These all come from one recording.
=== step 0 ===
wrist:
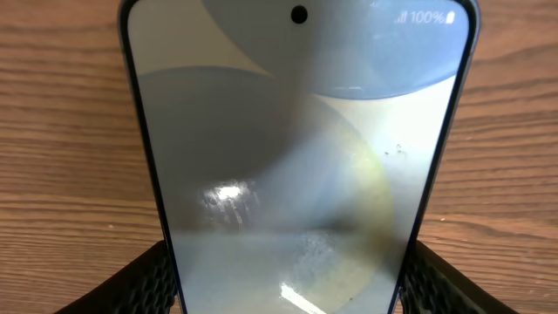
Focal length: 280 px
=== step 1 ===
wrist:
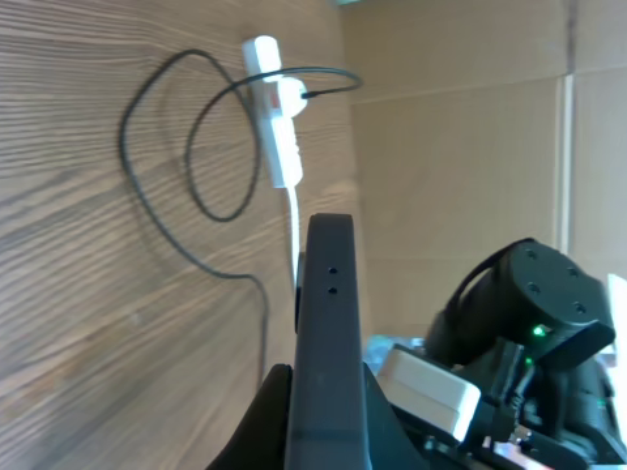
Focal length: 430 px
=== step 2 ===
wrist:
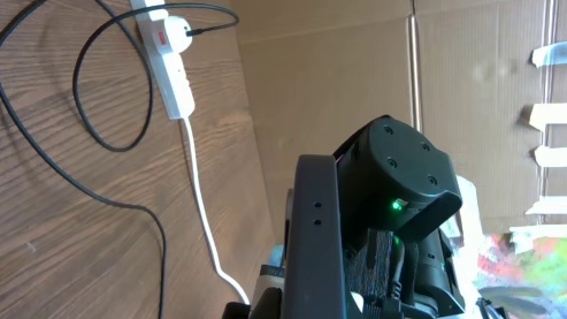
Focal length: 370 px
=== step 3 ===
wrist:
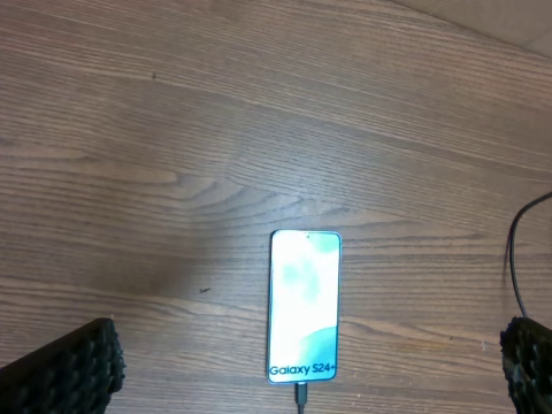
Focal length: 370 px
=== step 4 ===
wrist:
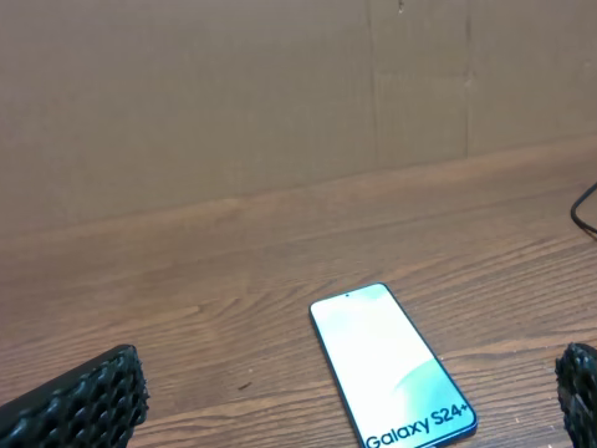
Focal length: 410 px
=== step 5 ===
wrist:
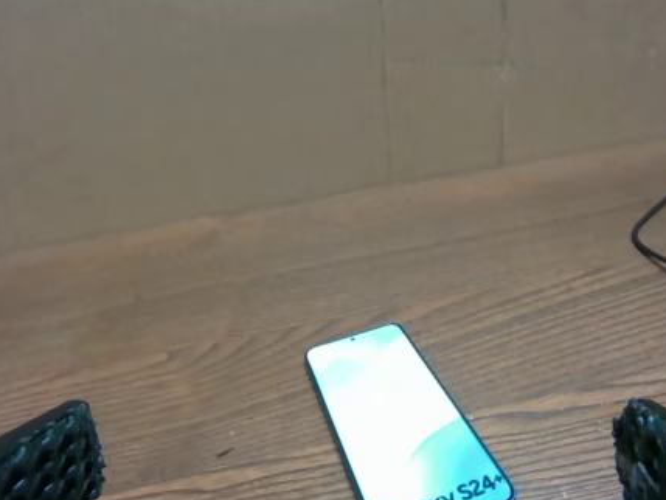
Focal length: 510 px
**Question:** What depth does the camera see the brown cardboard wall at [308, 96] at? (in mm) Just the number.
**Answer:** 573

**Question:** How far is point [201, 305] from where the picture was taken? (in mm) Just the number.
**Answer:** 446

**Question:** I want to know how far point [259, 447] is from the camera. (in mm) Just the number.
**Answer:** 304

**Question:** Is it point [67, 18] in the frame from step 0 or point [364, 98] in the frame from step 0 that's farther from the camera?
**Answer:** point [67, 18] in the frame from step 0

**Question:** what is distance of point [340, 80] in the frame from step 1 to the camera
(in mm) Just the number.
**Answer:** 921

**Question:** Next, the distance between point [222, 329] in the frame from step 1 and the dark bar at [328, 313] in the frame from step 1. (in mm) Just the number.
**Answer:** 437

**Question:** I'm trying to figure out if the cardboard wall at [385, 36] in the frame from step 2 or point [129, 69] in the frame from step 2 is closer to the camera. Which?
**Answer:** point [129, 69] in the frame from step 2

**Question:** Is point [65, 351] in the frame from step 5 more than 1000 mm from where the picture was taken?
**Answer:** Nope

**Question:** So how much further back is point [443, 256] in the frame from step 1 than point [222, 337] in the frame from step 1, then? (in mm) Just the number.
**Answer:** 515

